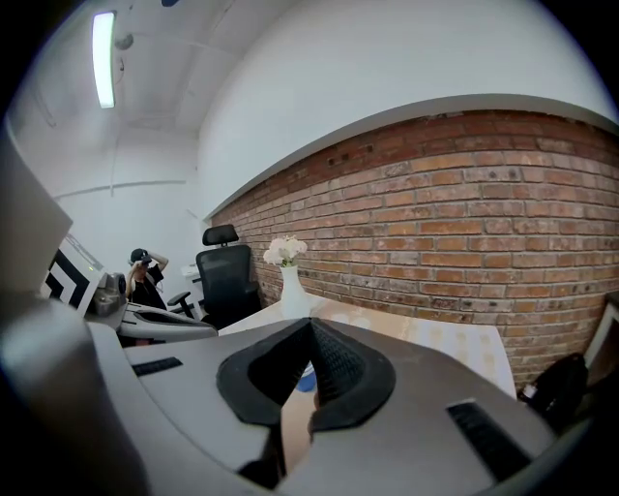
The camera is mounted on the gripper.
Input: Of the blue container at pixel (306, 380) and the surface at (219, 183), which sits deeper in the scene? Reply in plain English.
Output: Looks like the surface at (219, 183).
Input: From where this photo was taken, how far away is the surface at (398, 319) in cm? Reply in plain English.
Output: It's about 40.3 cm away.
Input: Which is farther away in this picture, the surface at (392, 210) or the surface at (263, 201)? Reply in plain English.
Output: The surface at (263, 201) sits farther back.
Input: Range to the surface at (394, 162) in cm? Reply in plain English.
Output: 47.9 cm or so.
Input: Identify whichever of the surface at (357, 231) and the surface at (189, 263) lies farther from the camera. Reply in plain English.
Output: The surface at (189, 263) lies farther out.
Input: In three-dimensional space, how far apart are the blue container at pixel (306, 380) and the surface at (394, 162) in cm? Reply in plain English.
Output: I'd say 72.0 cm.
